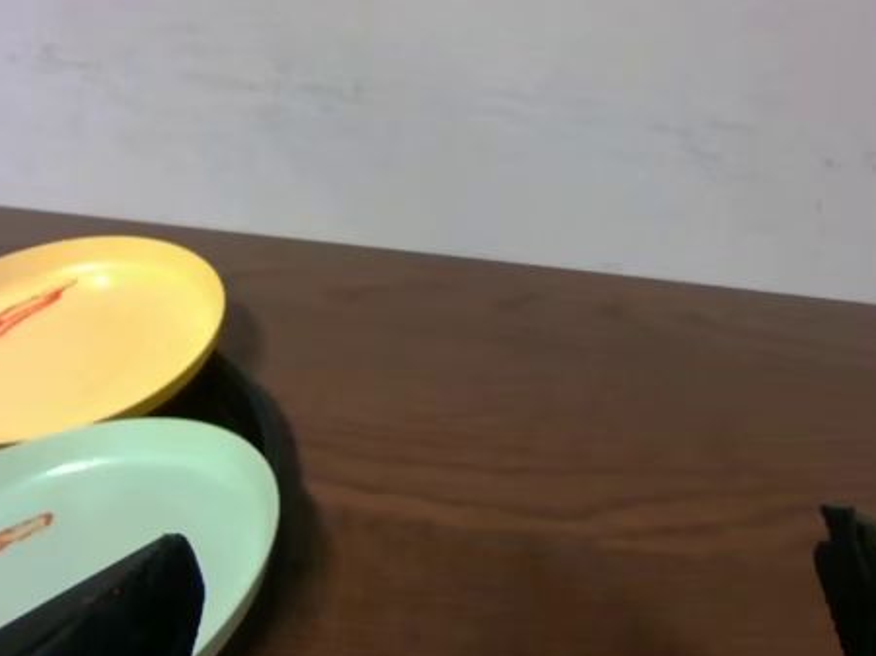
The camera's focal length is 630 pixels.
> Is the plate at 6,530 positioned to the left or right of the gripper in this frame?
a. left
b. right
a
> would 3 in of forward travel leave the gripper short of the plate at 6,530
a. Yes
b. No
a
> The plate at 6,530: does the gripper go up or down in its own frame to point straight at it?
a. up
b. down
b
